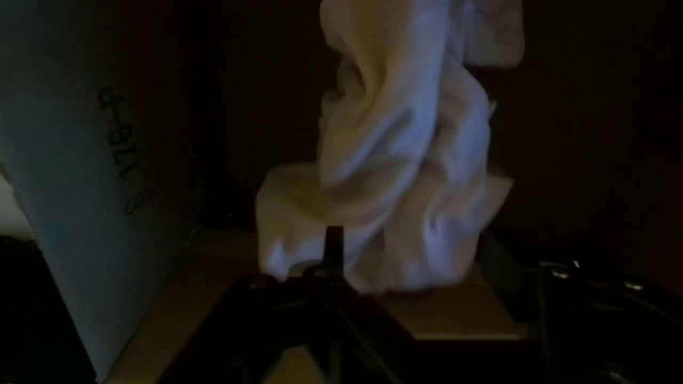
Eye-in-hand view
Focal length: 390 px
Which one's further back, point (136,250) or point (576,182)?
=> Probably point (576,182).
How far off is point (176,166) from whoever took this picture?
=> Around 37 cm.
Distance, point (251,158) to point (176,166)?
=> 11 cm
